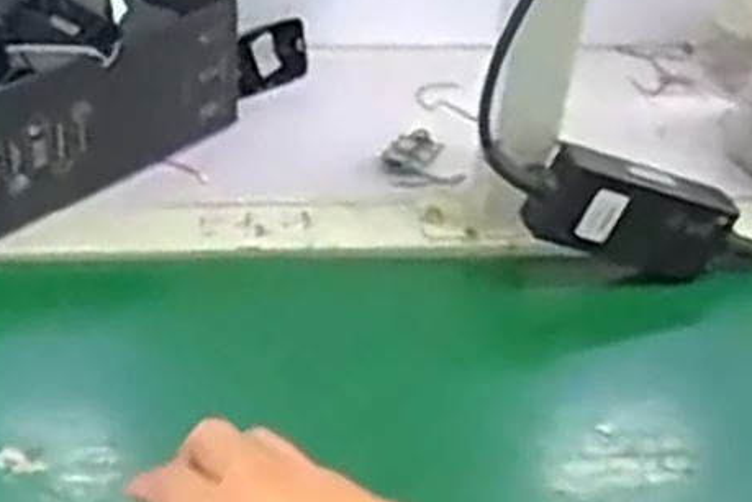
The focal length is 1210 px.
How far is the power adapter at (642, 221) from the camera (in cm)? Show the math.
Edge pixels: (527, 195), (718, 254)
True span ≈ 11.4 cm
Span in pixels = √((718 − 527)² + (254 − 195)²) = 200 px
Distance from the camera = focal length × true span ÷ span in pixels = 1210 × 11.4 ÷ 200 = 69.0 cm
